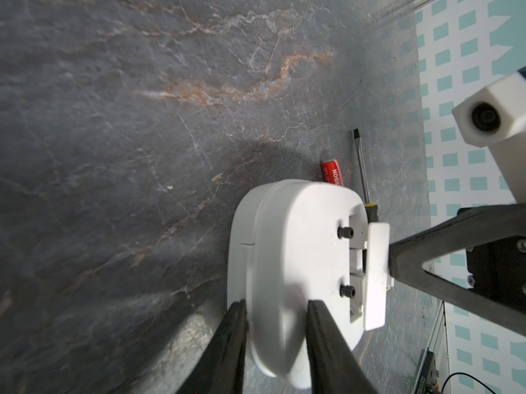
TCP to the red battery seen at (330, 166) along tool axis ... 106mm
L/R of the red battery seen at (330, 166) w.r.t. gripper ... right
